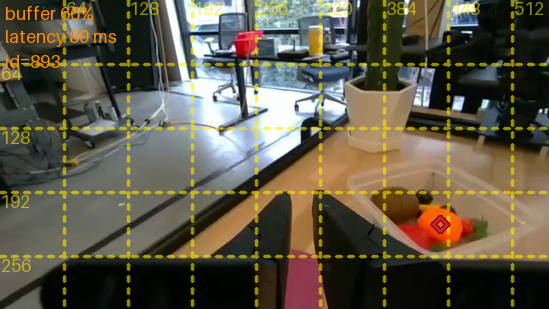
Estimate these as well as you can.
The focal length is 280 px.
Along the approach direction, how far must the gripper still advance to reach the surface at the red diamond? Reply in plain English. 19.1 centimetres forward.
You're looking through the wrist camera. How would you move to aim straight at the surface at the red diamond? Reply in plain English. The offset is 18.8 centimetres to the right and 13.6 centimetres down.
